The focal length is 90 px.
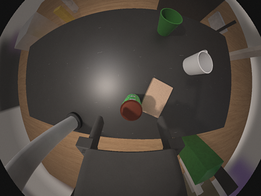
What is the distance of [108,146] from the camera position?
140.3cm

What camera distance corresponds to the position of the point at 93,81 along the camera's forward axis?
334 millimetres

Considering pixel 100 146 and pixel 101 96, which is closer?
pixel 101 96

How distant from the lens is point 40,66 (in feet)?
1.10

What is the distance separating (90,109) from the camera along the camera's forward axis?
0.35 meters

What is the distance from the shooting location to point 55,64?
32.9cm

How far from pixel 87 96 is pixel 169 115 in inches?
13.73

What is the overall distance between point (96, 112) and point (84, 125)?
0.10 metres

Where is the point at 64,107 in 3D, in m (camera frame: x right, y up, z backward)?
(-0.325, -0.048, -0.360)

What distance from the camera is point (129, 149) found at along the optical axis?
1390 mm

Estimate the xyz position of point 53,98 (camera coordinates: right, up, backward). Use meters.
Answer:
(-0.419, -0.003, -0.358)

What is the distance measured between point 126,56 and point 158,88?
6.56 inches

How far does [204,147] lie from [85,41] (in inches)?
65.46

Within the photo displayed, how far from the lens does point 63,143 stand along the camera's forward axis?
1.49 meters

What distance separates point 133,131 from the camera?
357 mm

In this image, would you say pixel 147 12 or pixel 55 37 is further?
pixel 55 37

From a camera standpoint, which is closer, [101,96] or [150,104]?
[150,104]
